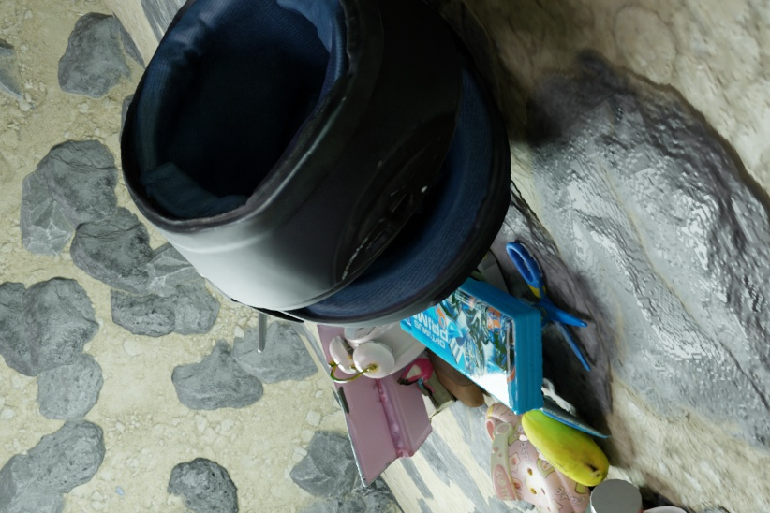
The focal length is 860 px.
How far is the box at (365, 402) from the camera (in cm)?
114.6
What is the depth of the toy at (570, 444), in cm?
79.4
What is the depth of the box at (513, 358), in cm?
81.6
